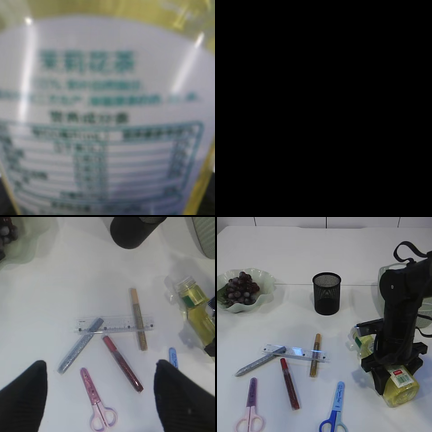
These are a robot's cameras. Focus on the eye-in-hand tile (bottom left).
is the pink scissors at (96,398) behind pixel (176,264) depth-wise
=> No.
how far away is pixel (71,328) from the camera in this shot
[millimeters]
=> 424 millimeters.
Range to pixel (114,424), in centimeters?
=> 42.6 centimeters.
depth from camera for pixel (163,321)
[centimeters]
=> 48.0 centimeters.
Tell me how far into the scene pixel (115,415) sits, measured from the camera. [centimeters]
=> 42.7 centimeters.
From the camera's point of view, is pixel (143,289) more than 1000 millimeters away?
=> No.
